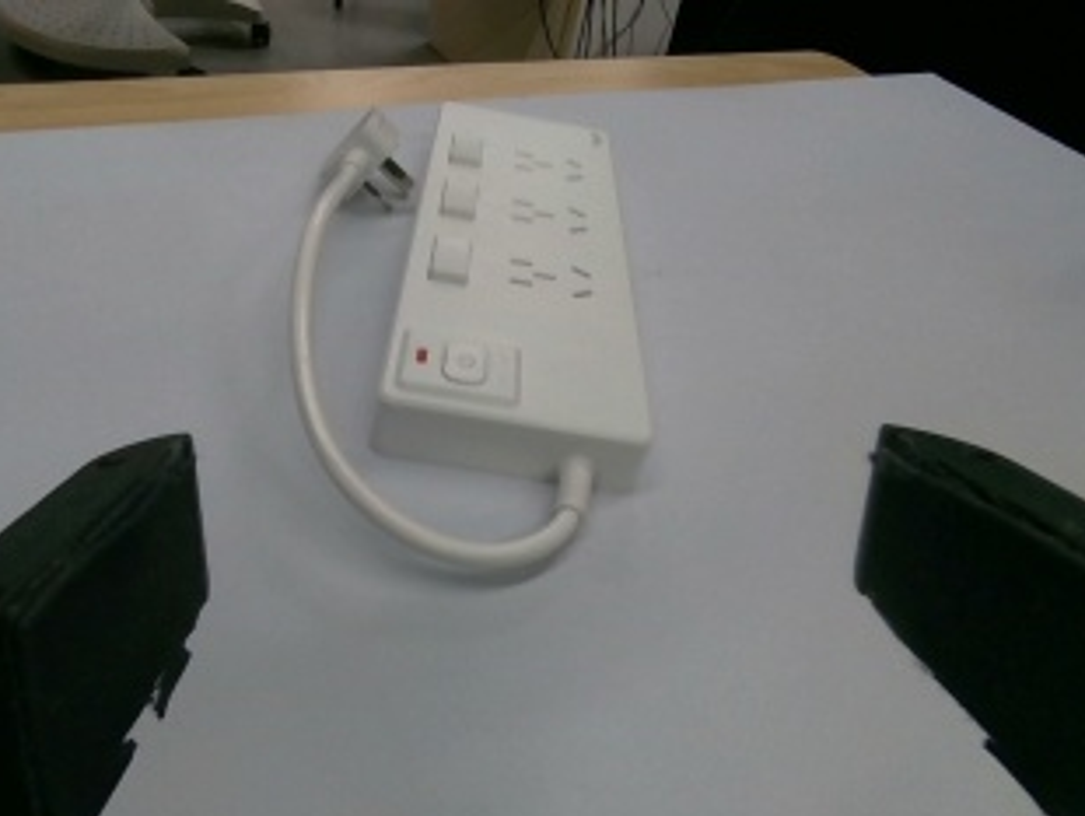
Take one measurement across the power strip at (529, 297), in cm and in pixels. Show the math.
Physical span ~ 8.5 cm
Edges: (405, 277), (636, 315)
Span in pixels = sqrt((636 - 405)**2 + (315 - 277)**2) = 234 px
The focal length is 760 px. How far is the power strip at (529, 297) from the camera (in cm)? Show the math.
Distance = focal length * physical span / span in pixels = 760 * 8.5 / 234 = 27.6 cm
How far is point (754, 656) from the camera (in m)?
0.21
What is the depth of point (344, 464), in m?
0.21
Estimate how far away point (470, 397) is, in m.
0.23
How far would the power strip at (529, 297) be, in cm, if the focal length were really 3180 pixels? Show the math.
Distance = focal length * physical span / span in pixels = 3180 * 8.5 / 234 = 115.5 cm
